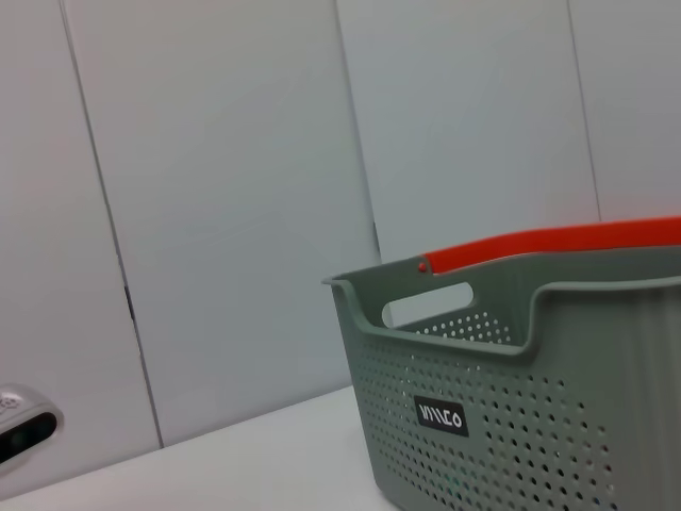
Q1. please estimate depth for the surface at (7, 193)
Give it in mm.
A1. The depth is 796 millimeters.

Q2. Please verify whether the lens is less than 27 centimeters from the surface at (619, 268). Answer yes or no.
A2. No.

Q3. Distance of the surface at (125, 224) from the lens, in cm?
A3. 85.0 centimeters.

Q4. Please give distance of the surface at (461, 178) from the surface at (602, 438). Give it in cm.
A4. Looks like 49.9 centimeters.

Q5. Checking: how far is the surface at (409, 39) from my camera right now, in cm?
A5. Approximately 82.0 centimeters.

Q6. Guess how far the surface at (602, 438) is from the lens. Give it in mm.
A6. 321 millimeters.

